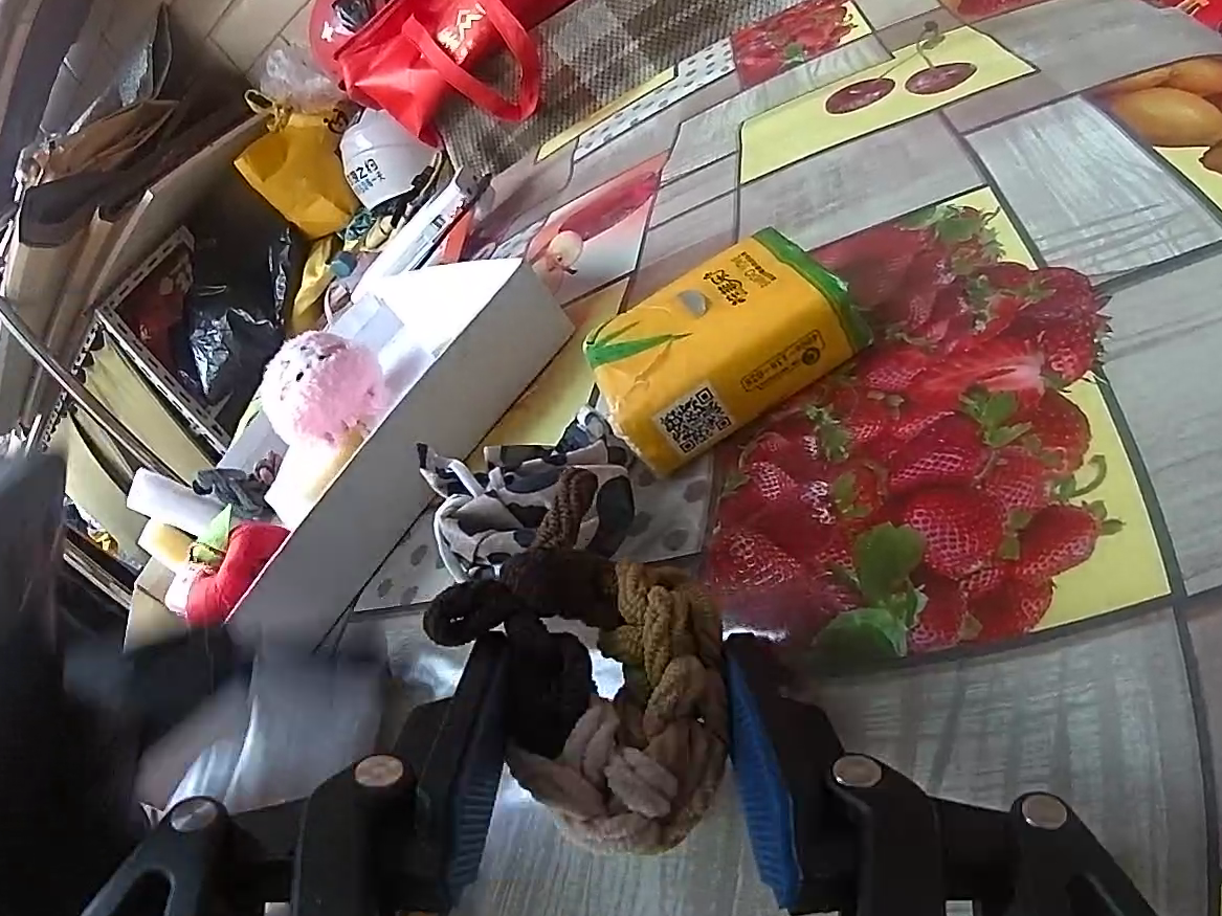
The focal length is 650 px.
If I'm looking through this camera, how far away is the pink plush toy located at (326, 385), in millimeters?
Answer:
approximately 287 millimeters
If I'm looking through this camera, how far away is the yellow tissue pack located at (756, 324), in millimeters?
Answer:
approximately 161 millimeters
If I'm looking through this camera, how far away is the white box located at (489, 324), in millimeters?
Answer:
approximately 262 millimeters
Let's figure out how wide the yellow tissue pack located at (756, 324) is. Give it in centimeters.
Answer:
approximately 7.1 centimeters
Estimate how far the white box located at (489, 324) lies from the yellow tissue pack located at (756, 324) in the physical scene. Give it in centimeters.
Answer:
approximately 13.6 centimeters
